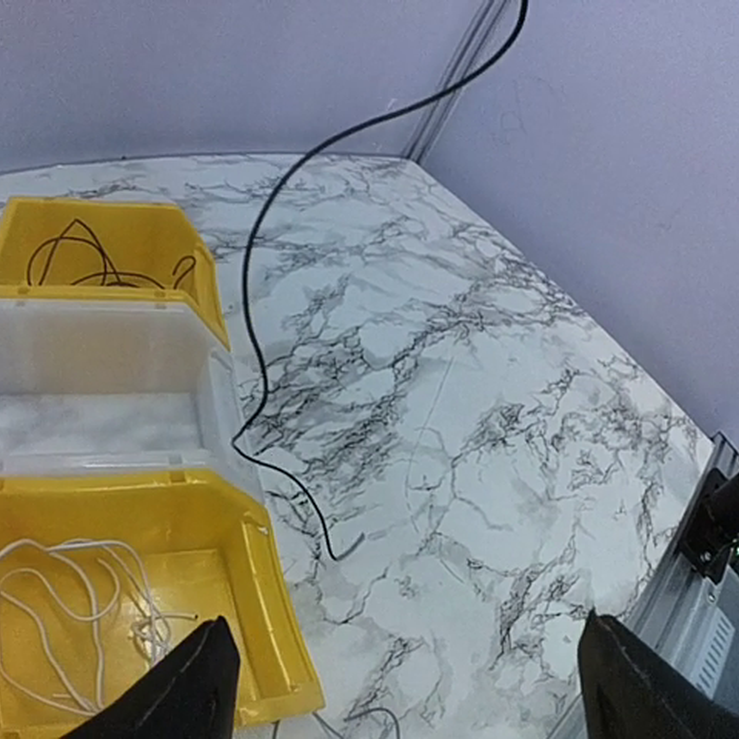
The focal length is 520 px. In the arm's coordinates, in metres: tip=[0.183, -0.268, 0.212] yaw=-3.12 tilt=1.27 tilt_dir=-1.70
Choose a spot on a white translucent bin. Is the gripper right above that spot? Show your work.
White translucent bin: pixel (63, 385)
Where the gripper would land: (258, 727)
Gap right in the picture ≈ -0.158 m
Gap up in the picture ≈ 0.175 m
Picture right, in the arm's axes = (cos(yaw), sin(yaw)) = (cos(-3.12), sin(-3.12)) = (-1.000, -0.022)
Picture up, in the arm's axes = (-sin(yaw), cos(yaw)) = (0.022, -1.000)
Move = gap right × picture right + gap up × picture up = -0.158 × (-1.000, -0.022) + 0.175 × (0.022, -1.000) = (0.162, -0.172) m
New position = tip + move = (0.183, -0.268) + (0.162, -0.172) = (0.345, -0.440) m
Length of the move = √(0.162² + (-0.172)²) = 0.236 m
Lined up (within 0.02 m)? 0.236 ≥ 0.02, so no
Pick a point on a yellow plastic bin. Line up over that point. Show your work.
Yellow plastic bin: pixel (60, 247)
Where the gripper would land: (258, 727)
Gap right in the picture ≈ -0.212 m
Gap up in the picture ≈ 0.273 m
Picture right, in the arm's axes = (cos(yaw), sin(yaw)) = (cos(-3.12), sin(-3.12)) = (-1.000, -0.022)
Picture up, in the arm's axes = (-sin(yaw), cos(yaw)) = (0.022, -1.000)
Move = gap right × picture right + gap up × picture up = -0.212 × (-1.000, -0.022) + 0.273 × (0.022, -1.000) = (0.218, -0.268) m
New position = tip + move = (0.183, -0.268) + (0.218, -0.268) = (0.401, -0.536) m
Length of the move = √(0.218² + (-0.268)²) = 0.345 m
Lined up before moving (within 0.02 m)? 0.345 ≥ 0.02, so no
